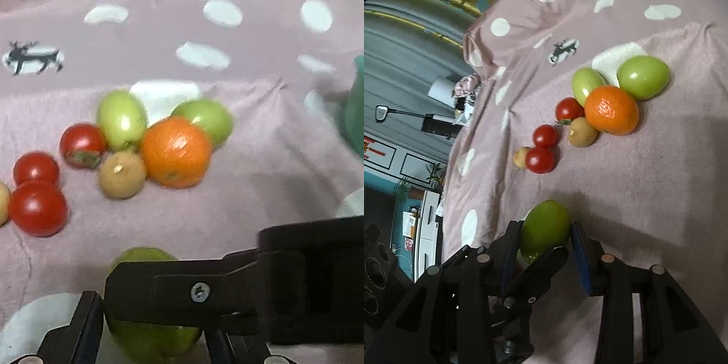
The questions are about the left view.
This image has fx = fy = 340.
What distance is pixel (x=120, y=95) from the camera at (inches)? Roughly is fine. 9 inches from the camera.
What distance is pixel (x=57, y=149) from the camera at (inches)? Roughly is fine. 8 inches from the camera.
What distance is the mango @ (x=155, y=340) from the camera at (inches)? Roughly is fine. 4 inches from the camera.
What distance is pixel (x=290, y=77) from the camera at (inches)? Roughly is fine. 16 inches from the camera.
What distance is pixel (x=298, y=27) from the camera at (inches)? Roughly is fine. 22 inches from the camera.
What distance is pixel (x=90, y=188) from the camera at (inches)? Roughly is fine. 8 inches from the camera.
